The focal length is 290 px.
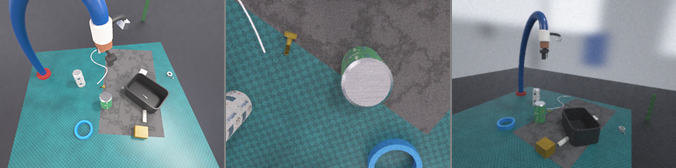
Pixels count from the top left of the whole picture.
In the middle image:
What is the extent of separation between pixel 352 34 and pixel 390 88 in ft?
0.46

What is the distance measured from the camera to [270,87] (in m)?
0.49

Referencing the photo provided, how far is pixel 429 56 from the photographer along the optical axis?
47.7 cm

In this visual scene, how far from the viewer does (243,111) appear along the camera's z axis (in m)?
0.46

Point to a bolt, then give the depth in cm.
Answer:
(289, 41), 46.1 cm

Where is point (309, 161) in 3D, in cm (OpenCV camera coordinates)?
(-5.3, 14.3, 52.8)

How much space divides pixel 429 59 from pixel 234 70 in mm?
324

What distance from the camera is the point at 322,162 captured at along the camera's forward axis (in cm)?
52.9

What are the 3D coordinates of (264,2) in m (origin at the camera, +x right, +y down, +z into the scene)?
(-0.114, -0.124, 0.460)

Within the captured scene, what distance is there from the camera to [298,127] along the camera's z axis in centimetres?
51.2

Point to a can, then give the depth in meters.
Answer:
(365, 78), 0.362 meters

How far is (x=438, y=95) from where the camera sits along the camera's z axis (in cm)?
49.3

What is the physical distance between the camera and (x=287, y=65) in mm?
485

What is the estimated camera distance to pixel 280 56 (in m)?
0.48
